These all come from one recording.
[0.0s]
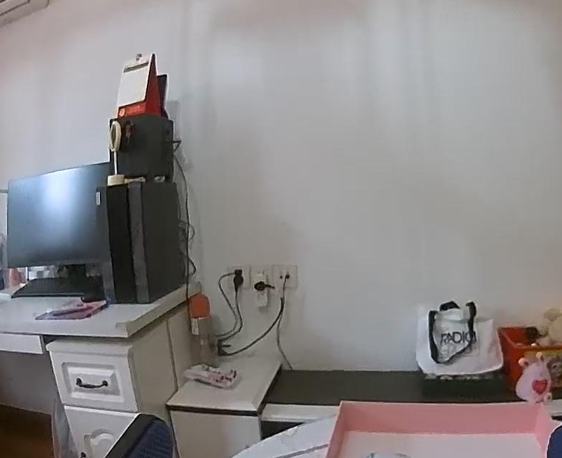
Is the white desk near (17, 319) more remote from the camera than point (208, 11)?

no

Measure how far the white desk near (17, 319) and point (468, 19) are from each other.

2.09 m

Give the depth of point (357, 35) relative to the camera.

1.74 m

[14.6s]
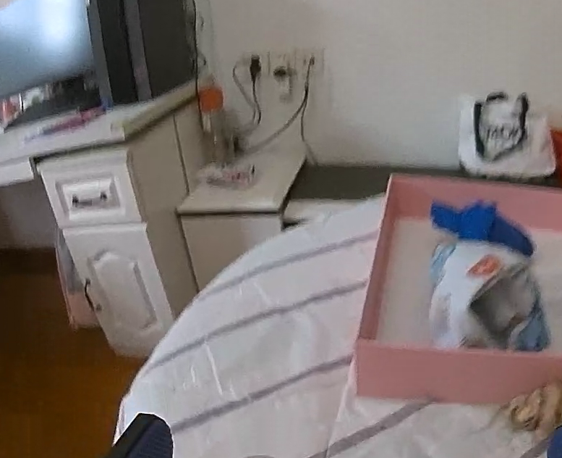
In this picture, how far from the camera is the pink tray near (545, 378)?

0.26 m

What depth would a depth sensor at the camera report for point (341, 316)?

0.40 m

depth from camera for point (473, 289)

0.28 m

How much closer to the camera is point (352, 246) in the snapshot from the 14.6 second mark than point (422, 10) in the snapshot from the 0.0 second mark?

1.17 m

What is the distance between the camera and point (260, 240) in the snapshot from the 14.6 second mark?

1.45 m

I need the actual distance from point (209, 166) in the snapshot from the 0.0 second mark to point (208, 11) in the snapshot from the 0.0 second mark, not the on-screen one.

0.71 m

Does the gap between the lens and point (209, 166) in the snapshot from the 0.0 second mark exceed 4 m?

no

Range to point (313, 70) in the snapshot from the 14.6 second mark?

1.57 m

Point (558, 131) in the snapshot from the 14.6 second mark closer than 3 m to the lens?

yes

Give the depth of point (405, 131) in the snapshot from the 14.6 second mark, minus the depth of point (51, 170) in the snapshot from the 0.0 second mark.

-0.54 m

